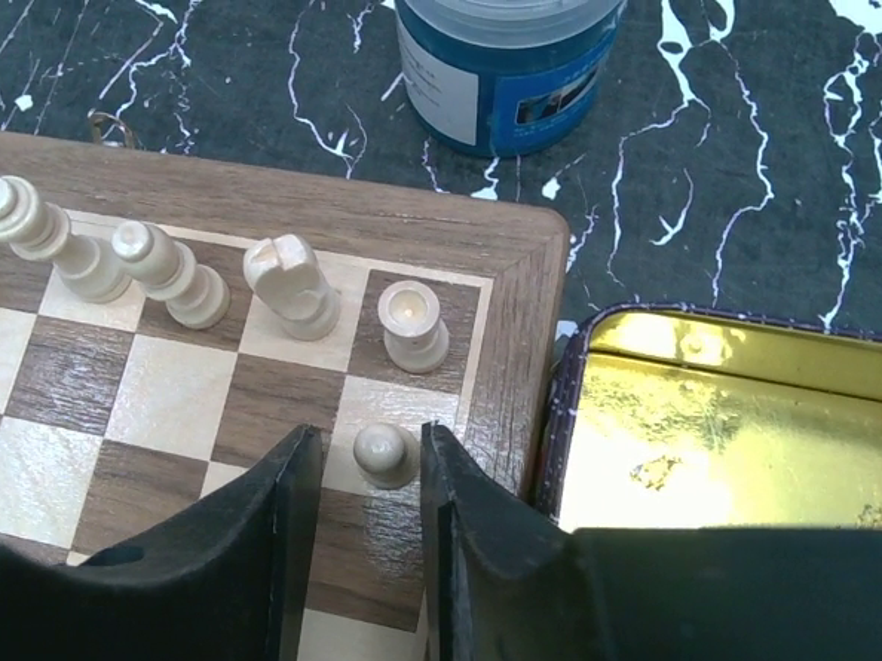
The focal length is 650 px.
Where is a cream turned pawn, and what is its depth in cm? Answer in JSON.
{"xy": [183, 282], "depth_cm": 15.4}
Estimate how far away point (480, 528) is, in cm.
8.4
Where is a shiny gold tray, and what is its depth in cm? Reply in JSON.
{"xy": [734, 422], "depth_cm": 18.0}
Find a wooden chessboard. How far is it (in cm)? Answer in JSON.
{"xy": [12, 415], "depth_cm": 17.6}
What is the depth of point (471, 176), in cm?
20.8
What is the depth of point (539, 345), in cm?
16.8
